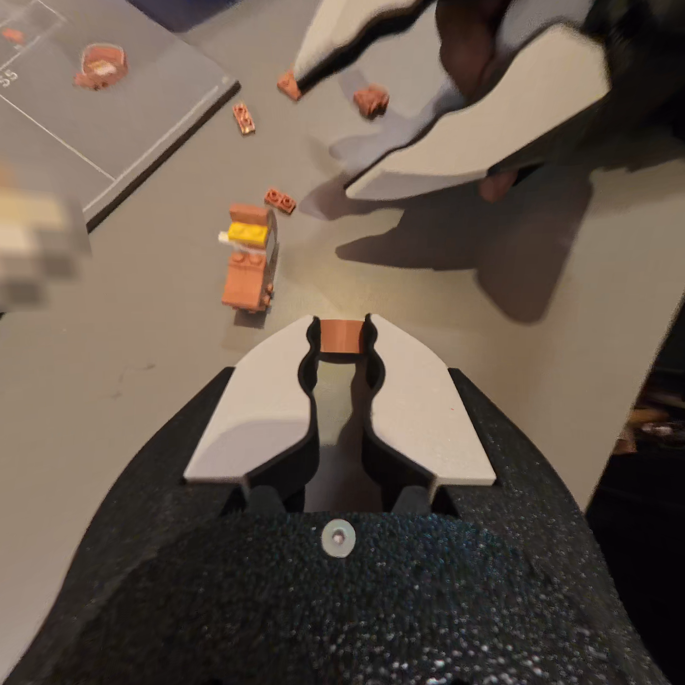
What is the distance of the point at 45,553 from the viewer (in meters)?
0.125

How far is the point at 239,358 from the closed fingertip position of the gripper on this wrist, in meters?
0.056

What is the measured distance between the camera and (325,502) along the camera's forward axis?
5.50 inches

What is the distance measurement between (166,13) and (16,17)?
8.3 centimetres

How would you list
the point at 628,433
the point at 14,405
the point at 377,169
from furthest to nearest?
the point at 628,433 > the point at 14,405 > the point at 377,169

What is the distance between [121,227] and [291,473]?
6.49 inches

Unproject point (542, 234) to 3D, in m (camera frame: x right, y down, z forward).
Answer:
(0.123, -0.066, 0.177)

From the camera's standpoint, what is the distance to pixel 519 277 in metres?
0.170

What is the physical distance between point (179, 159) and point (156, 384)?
0.128 meters

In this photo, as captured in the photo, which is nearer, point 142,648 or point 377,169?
point 142,648

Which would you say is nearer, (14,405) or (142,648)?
(142,648)

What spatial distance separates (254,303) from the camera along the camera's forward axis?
13.1 cm

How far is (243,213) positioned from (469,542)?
135 millimetres

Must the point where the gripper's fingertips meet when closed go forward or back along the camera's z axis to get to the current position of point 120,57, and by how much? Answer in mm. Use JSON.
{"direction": "forward", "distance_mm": 26}

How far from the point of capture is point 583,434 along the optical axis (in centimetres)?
15.7

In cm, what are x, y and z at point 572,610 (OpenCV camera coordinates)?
(3.3, 3.9, 4.2)

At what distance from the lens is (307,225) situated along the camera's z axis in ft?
0.540

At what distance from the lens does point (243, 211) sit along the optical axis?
0.125 meters

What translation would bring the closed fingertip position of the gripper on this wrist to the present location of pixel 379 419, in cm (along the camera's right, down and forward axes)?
(1.0, 3.1, -6.7)

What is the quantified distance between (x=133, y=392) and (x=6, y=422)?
5.5cm

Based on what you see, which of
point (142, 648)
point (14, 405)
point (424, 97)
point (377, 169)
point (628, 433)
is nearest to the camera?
point (142, 648)

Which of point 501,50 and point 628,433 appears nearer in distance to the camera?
point 501,50

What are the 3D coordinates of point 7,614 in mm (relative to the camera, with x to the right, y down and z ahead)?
(-140, 114, 120)

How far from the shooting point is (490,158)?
0.348 ft

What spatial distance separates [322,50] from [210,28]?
149mm

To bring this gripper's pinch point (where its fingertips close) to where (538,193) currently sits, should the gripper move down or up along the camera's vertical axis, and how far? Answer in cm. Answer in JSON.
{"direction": "up", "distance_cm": 8.3}

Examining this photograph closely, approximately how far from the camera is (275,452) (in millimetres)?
67
